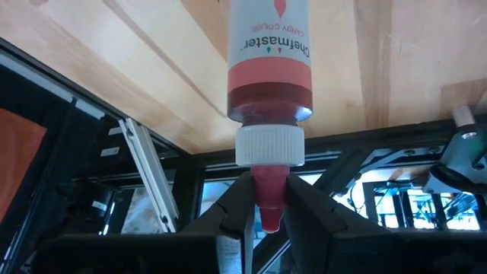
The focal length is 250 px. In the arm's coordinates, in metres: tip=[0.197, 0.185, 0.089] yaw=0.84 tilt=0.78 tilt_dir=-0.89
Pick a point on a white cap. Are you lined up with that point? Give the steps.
White cap: at (269, 146)
Where the gripper would land if lowered straight down: (285, 23)
Gap right in the image ≈ -0.002 m
Gap up in the image ≈ 0.024 m (measured parallel to the ground, though from here the point appears below the landing spot)
Image right, in the arm's axes = (cos(yaw), sin(yaw)) = (cos(0.84), sin(0.84)) = (0.667, 0.745)
Image up, in the arm's axes = (-sin(yaw), cos(yaw)) = (-0.745, 0.667)
Move = gap right * image right + gap up * image up = -0.002 * (0.667, 0.745) + 0.024 * (-0.745, 0.667) = (-0.019, 0.015) m
New position = tip + move = (0.197, 0.185) + (-0.019, 0.015) = (0.178, 0.200) m
Distance to move = sqrt((-0.019)^2 + 0.015^2) = 0.024 m
Lined up (within 0.02 m)? 0.024 >= 0.02, so no
